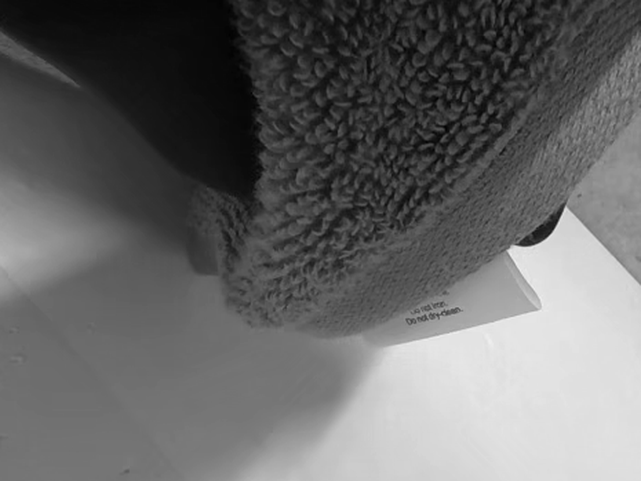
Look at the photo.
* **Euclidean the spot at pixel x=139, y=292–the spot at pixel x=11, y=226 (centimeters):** 3.9
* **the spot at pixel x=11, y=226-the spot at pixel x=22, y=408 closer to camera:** spot at pixel x=22, y=408
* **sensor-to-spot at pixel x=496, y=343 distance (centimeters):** 28.2
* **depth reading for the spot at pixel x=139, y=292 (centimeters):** 16.9
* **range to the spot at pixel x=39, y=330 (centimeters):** 14.6
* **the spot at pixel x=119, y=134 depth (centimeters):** 19.9
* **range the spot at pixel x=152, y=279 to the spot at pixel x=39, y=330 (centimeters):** 3.7
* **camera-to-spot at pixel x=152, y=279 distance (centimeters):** 17.5
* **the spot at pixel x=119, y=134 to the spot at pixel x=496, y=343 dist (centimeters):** 20.7
